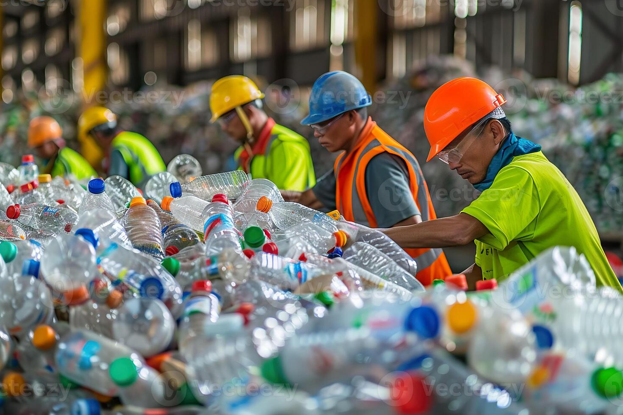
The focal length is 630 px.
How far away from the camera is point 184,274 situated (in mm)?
1993

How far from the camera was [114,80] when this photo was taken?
67.6ft

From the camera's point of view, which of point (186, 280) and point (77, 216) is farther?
point (77, 216)

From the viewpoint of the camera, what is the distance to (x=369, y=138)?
326 centimetres

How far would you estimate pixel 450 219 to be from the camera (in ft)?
7.47

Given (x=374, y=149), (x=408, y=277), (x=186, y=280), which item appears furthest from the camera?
(x=374, y=149)

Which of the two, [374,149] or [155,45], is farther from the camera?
[155,45]

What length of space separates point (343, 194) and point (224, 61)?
1429 centimetres

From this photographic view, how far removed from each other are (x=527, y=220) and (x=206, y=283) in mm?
1162

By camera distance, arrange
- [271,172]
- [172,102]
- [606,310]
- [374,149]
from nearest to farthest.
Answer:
1. [606,310]
2. [374,149]
3. [271,172]
4. [172,102]

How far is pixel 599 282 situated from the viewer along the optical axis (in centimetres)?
234

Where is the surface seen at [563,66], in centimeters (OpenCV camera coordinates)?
(422, -236, 1058)

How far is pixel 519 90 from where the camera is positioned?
9271 mm

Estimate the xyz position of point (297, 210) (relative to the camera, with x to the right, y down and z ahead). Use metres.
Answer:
(-0.06, 0.01, 2.86)

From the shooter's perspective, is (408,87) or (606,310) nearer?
(606,310)

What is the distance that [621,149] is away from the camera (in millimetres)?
6768

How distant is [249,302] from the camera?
1.81m

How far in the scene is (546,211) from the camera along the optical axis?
2267 millimetres

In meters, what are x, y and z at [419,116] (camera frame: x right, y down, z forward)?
(1.55, -1.31, 9.04)

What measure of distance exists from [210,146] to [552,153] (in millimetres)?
6119

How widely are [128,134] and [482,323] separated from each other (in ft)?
15.7

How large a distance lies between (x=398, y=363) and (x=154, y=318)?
653 millimetres

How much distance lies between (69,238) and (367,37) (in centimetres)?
1083
